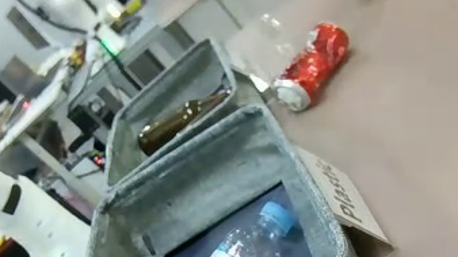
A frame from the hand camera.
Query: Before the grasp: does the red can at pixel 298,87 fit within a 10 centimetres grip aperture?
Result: yes
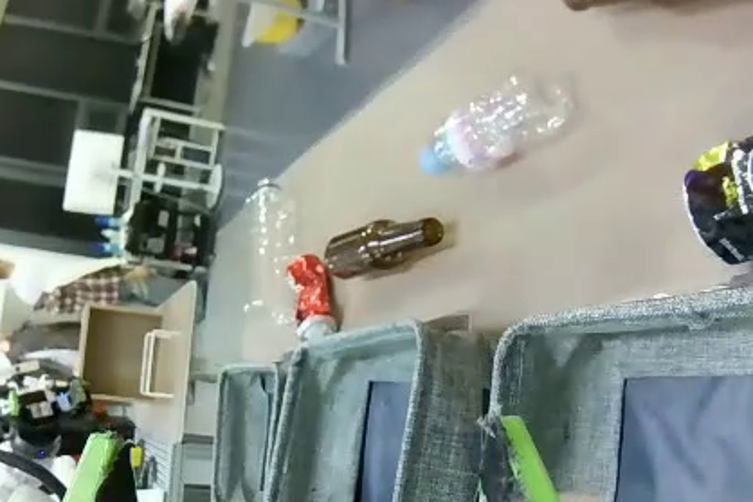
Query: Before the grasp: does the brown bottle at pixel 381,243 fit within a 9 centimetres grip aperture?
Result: yes
